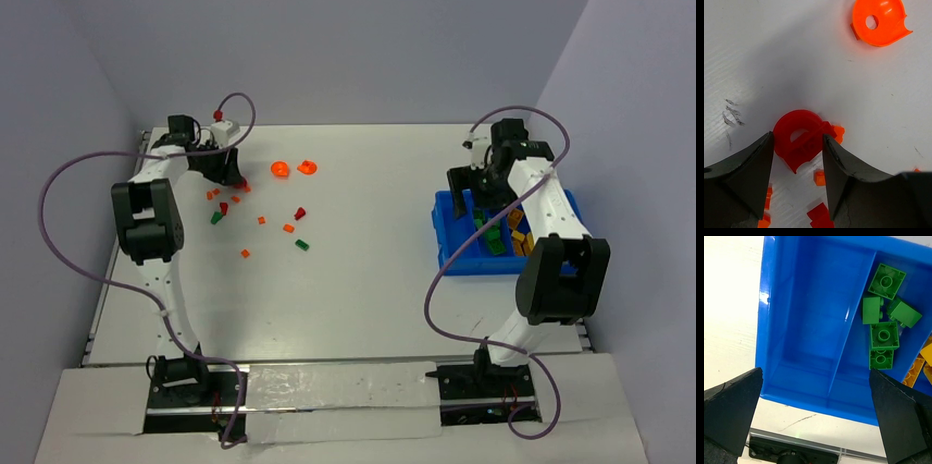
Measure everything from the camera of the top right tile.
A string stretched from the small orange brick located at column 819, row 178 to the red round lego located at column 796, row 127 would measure 5.5 centimeters.
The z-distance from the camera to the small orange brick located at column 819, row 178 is 17.1 centimeters.
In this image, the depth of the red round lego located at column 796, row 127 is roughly 15.2 centimeters.
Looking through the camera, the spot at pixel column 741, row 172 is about 7.5 centimeters away.
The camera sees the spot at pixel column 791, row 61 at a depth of 15.7 centimeters.
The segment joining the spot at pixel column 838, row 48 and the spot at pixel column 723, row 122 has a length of 11.7 centimeters.
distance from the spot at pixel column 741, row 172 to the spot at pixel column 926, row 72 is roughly 19.6 centimeters
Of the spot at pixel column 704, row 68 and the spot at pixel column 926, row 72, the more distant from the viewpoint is the spot at pixel column 926, row 72.
